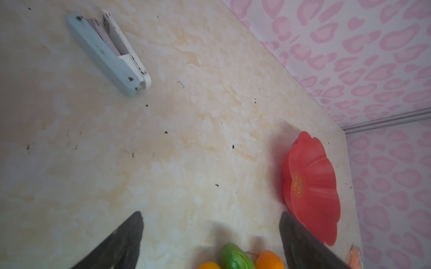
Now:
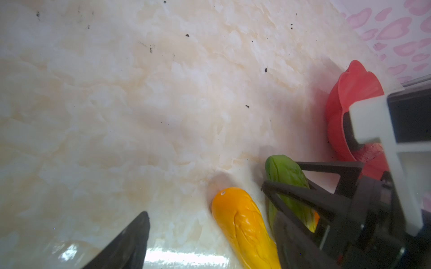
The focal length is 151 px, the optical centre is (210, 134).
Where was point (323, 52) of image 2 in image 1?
[280, 117]
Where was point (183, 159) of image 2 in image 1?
[159, 253]
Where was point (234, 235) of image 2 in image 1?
out of view
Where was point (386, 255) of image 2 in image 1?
out of view
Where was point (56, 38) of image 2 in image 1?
[44, 167]
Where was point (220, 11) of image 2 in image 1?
[195, 102]
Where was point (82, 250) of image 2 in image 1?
out of view
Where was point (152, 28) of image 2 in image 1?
[135, 134]
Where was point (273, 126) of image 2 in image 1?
[239, 197]
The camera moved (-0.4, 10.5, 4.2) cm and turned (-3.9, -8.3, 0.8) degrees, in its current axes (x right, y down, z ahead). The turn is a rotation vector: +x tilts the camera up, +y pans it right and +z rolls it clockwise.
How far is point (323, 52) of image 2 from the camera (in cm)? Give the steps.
In image 1: (280, 117)
Lens distortion: small, but non-square pixels can throw off triangulation
Depth ≈ 36.0 cm
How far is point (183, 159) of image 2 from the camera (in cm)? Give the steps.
In image 1: (159, 253)
Lens distortion: small, but non-square pixels can throw off triangulation
Depth ≈ 17.1 cm
